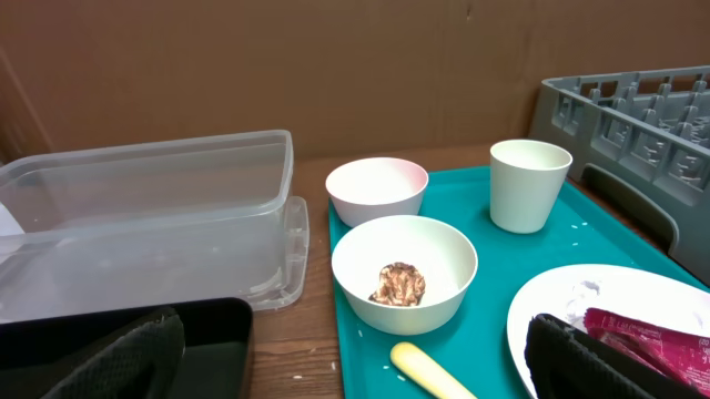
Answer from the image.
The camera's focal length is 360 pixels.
Swiping the red-and-white wrapper toward the gripper: right or left, from the camera's view?
Options: right | left
left
Suppose I mirror this picture across its vertical axis. Would the red-and-white wrapper then appear on the right or left?
Options: left | right
left
